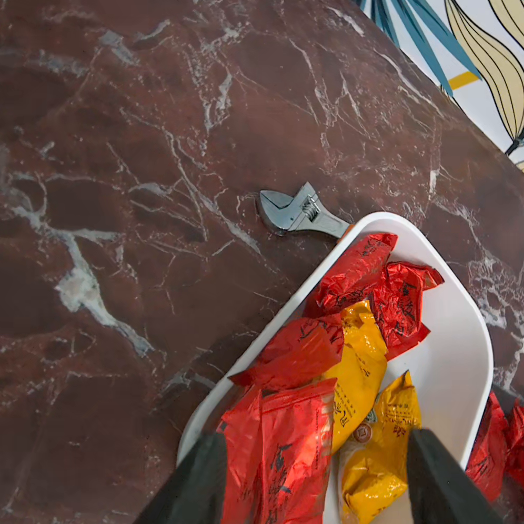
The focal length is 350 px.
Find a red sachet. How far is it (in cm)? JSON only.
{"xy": [283, 465], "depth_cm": 20.9}
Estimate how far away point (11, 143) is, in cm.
22.2
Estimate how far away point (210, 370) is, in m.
0.240
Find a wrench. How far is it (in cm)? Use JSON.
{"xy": [299, 210], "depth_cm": 30.2}
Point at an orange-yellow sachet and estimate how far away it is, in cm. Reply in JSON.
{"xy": [380, 455], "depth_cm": 23.8}
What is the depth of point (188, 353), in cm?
23.7
